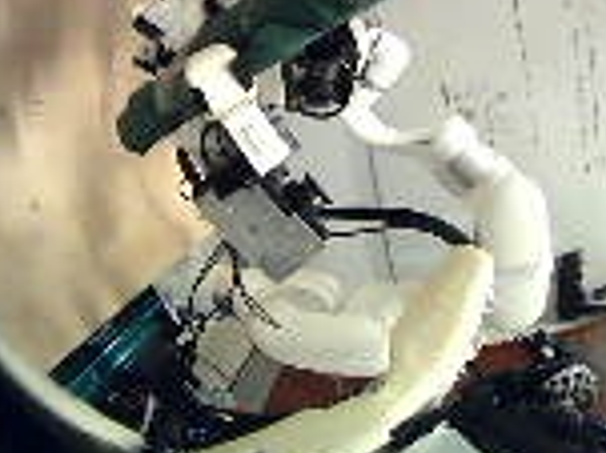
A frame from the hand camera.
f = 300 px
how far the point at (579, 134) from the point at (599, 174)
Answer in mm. About 214 mm, straight-line.
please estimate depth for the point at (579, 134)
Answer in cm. I'd estimate 83.1 cm.
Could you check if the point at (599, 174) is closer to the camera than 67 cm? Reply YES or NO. NO.
